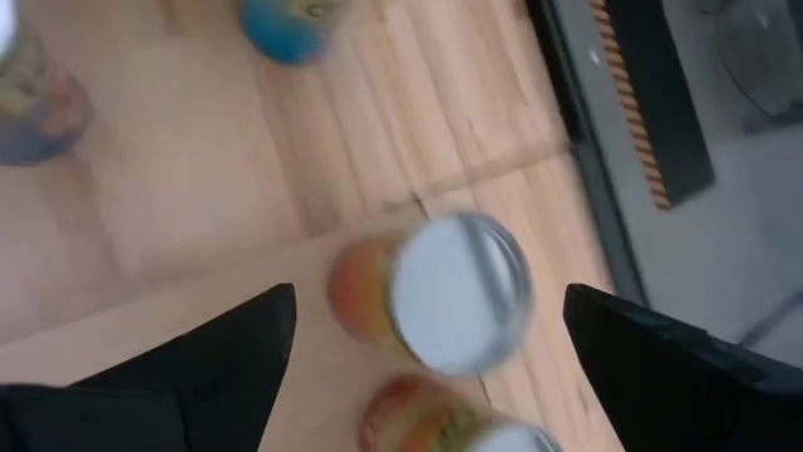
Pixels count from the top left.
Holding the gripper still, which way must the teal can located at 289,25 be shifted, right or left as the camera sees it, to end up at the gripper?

Right.

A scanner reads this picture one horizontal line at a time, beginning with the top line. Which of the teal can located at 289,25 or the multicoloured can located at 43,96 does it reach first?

The teal can.

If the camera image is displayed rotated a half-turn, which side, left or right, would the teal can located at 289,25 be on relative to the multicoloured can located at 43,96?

Left.

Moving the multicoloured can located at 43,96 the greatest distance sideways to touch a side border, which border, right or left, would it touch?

Right.

